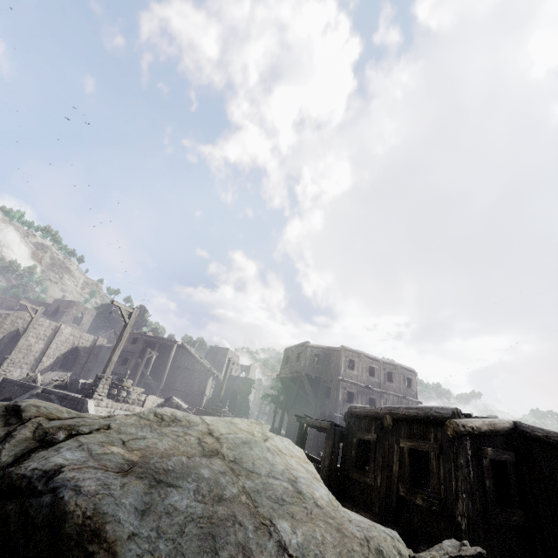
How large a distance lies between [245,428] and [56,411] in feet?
11.0

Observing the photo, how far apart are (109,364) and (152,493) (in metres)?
13.2

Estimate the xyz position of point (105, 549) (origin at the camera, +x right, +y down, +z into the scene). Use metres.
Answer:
(-1.50, 2.34, 2.41)

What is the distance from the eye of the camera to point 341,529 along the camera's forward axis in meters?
4.04

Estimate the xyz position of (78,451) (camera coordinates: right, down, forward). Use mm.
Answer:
(-2302, 1972, 3195)

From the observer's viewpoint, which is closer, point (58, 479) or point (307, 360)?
point (58, 479)

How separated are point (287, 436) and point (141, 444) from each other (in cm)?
2649

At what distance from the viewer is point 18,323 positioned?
3080 centimetres

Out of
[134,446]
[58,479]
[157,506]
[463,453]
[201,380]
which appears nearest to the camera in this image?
[58,479]

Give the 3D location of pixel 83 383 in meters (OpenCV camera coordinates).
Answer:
(-12.05, 6.41, 17.17)

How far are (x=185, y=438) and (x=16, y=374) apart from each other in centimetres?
3834

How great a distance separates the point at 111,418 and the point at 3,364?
809 inches

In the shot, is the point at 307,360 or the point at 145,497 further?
the point at 307,360

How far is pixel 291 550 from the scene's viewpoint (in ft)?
11.1

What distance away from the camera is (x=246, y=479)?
4.24m

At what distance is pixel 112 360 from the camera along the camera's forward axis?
46.4 ft

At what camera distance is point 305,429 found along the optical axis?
12938 mm

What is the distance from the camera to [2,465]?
2.91 meters

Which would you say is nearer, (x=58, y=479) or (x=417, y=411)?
(x=58, y=479)

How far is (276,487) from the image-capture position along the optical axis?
4.36 metres

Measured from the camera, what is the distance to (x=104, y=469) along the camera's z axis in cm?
306

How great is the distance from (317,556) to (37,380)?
1972cm

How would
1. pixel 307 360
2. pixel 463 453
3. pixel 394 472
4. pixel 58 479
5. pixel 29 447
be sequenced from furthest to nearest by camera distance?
1. pixel 307 360
2. pixel 394 472
3. pixel 463 453
4. pixel 29 447
5. pixel 58 479
